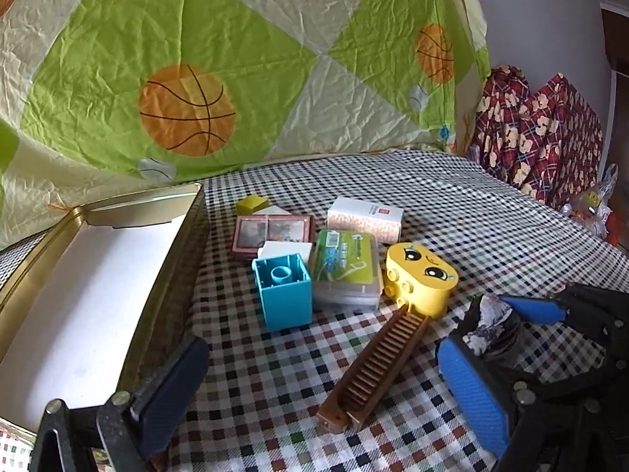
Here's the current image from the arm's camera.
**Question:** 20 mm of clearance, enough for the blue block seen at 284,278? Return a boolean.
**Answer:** false

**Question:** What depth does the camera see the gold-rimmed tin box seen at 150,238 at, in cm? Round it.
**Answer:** Depth: 27 cm.

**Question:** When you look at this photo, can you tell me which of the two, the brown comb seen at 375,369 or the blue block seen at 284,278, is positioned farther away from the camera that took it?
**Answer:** It would be the blue block.

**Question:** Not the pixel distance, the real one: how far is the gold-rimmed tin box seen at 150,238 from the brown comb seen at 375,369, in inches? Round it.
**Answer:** Close to 11 in.

